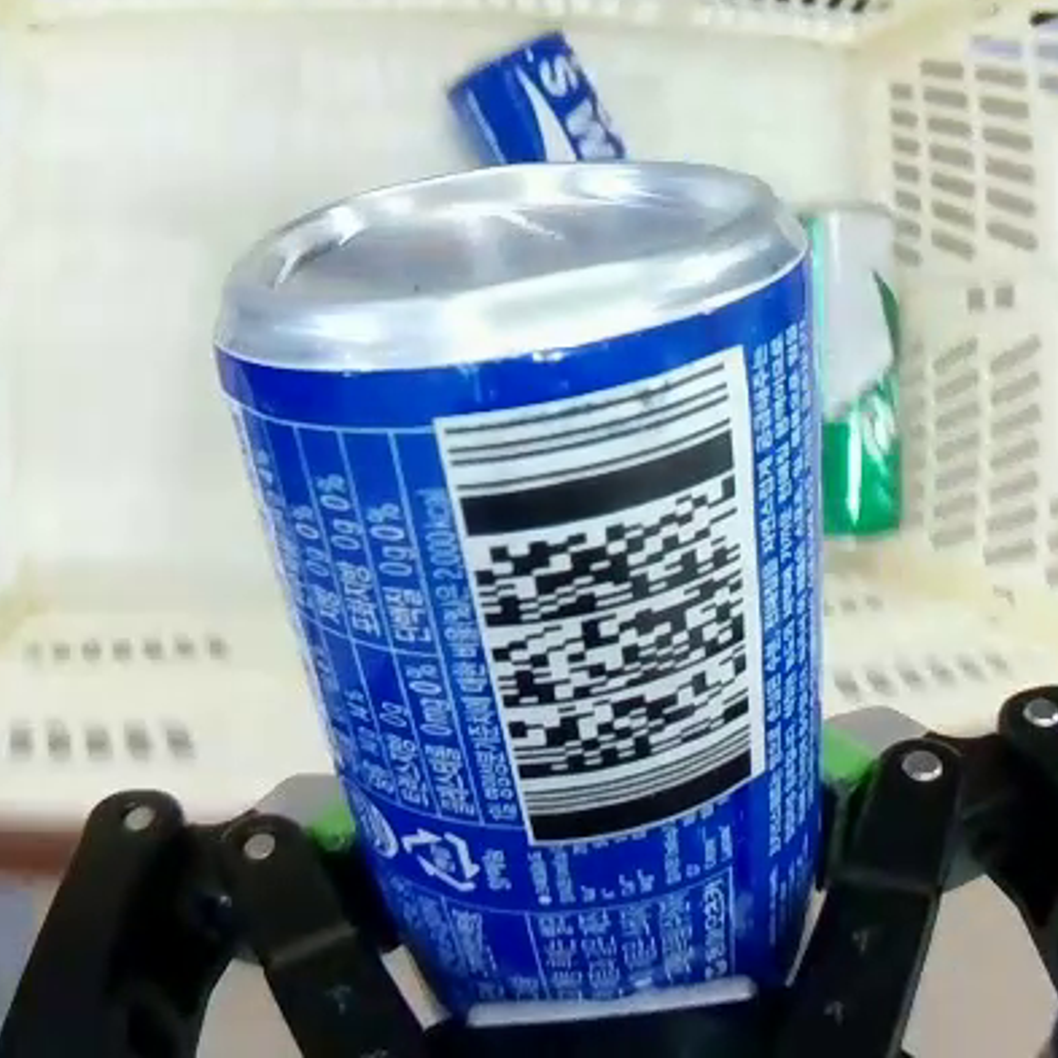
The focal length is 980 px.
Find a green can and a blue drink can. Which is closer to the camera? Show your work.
Green can: pixel (860, 329), depth: about 36.6 cm
Blue drink can: pixel (518, 386), depth: about 7.5 cm
Depths: 7.5 < 36.6
Answer: blue drink can
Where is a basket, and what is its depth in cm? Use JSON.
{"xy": [68, 28], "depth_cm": 34.2}
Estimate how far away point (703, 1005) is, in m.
0.089
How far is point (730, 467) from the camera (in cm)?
8.3
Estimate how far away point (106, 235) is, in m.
0.354
